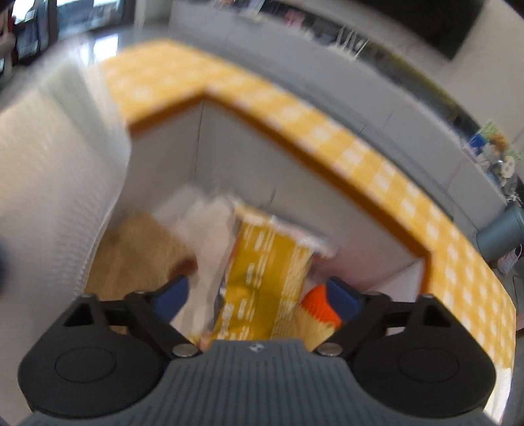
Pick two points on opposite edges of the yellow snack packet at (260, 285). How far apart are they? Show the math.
Real size ≈ 5.3 cm
Endpoints: (224, 276), (300, 295)
Apparent size = √((300 − 224)² + (295 − 276)²) = 78 px
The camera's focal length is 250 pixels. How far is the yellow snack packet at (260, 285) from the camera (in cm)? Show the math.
Distance = focal length × real size ÷ apparent size = 250 × 5.3 ÷ 78 = 17.0 cm
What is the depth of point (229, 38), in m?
1.475
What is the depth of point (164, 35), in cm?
148.0
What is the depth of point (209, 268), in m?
0.186
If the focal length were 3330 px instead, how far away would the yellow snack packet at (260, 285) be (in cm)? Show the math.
Distance = focal length × real size ÷ apparent size = 3330 × 5.3 ÷ 78 = 226.3 cm
